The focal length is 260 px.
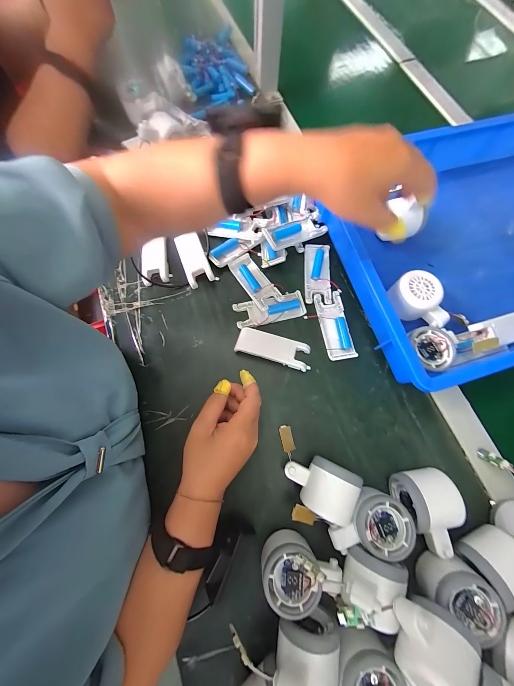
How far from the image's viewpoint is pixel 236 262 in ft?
1.373

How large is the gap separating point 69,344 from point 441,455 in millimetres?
459

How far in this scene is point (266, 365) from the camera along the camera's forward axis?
0.378 meters

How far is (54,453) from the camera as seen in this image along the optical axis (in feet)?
0.701

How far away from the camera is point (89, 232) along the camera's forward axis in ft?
0.752

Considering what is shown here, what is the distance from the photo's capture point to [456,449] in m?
0.344

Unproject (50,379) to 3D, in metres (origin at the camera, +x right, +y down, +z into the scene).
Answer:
(-0.181, 0.032, 0.226)

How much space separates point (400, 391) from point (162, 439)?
333mm

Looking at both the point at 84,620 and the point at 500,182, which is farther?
the point at 500,182

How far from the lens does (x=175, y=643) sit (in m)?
0.256

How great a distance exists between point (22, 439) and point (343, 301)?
0.399 metres

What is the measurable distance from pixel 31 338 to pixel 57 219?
10.1cm

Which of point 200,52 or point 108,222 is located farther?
point 200,52

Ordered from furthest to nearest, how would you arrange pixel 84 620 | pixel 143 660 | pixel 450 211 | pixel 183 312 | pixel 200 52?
pixel 200 52, pixel 450 211, pixel 183 312, pixel 143 660, pixel 84 620

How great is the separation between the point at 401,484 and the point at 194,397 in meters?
0.279

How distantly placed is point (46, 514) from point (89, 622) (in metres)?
0.094

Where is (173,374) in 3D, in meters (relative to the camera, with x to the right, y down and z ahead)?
(-0.121, 0.045, 0.370)

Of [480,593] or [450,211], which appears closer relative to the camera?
[480,593]

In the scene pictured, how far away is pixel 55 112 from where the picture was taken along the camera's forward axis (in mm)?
447

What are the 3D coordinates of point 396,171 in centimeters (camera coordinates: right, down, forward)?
(11.5, -14.1, 21.2)

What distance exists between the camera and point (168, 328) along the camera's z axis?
388mm

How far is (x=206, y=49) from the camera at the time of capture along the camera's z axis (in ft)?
1.755

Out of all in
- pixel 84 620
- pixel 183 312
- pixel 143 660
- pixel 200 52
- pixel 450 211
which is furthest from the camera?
pixel 200 52
